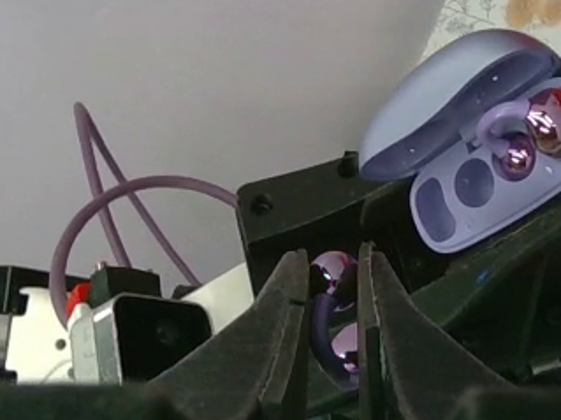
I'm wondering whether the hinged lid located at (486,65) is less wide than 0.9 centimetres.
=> nope
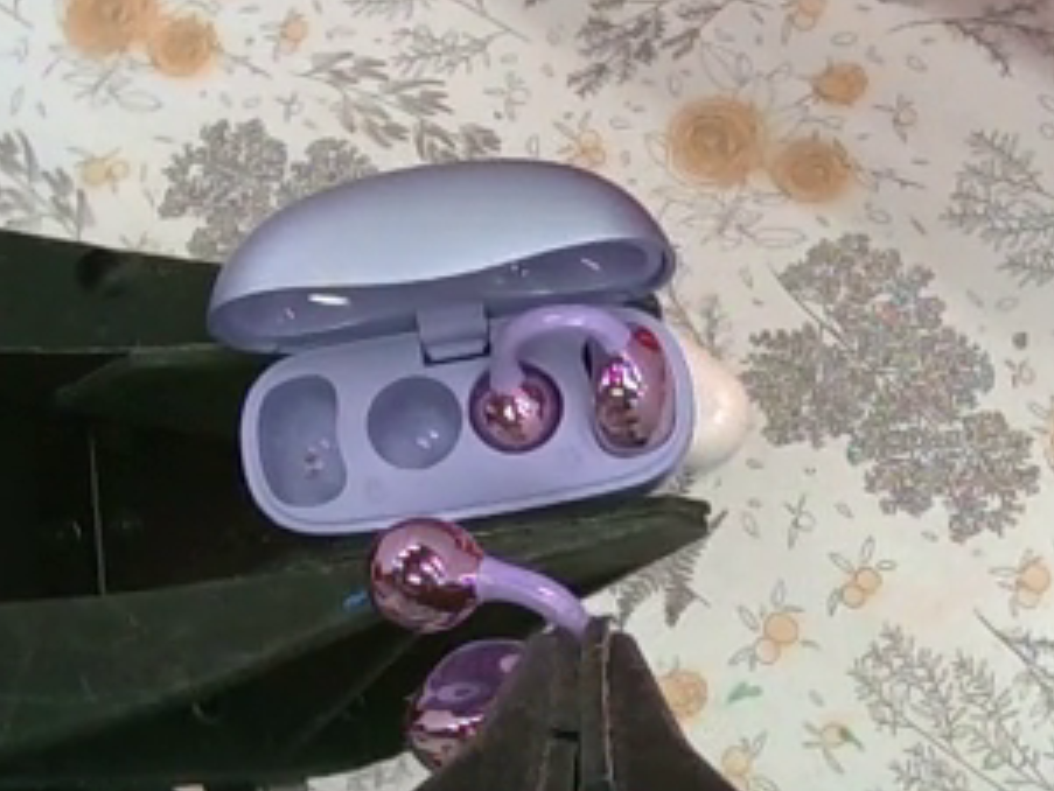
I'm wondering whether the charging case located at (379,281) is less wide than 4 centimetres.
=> nope
